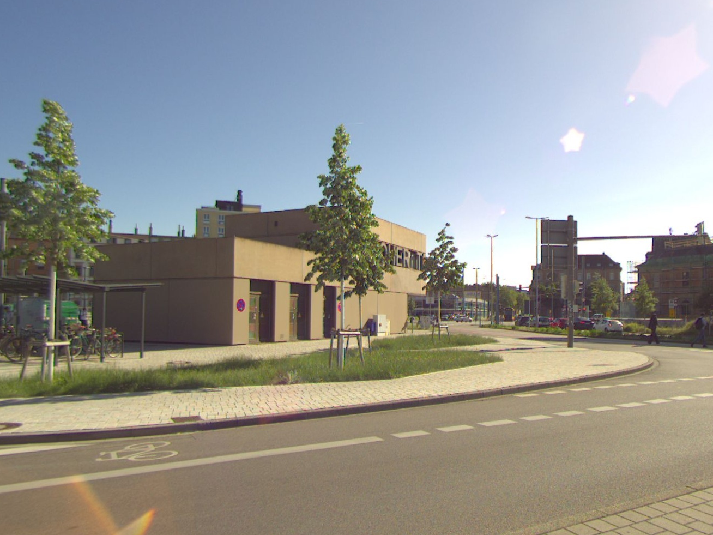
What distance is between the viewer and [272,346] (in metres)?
22.2

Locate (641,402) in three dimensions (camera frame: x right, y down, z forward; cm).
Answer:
(457, 208, 817)

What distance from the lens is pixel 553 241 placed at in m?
25.9

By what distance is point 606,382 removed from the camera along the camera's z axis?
34.7ft

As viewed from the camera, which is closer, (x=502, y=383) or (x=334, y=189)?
(x=502, y=383)

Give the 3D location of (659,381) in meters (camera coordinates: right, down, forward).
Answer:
(6.28, 2.27, 10.56)

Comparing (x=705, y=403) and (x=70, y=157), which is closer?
(x=705, y=403)

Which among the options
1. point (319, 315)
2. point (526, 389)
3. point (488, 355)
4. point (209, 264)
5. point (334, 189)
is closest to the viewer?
point (526, 389)

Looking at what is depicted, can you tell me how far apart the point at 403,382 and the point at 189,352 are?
11625mm

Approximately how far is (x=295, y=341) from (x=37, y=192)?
560 inches

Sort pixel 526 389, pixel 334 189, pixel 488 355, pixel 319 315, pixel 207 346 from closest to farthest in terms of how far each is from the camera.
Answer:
pixel 526 389, pixel 334 189, pixel 488 355, pixel 207 346, pixel 319 315

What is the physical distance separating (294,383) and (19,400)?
4621 mm

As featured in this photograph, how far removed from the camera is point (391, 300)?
3772 centimetres

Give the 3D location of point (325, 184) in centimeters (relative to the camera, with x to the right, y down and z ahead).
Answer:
(-74, -196, 1340)

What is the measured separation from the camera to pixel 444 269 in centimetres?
2626

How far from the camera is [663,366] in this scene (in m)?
13.8

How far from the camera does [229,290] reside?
78.0 feet

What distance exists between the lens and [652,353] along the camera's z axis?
739 inches

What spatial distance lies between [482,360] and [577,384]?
564 cm

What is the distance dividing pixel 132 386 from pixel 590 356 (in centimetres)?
1297

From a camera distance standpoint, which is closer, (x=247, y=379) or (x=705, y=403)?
(x=705, y=403)

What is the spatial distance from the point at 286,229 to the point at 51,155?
21.9 m

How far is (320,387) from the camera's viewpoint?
1010cm
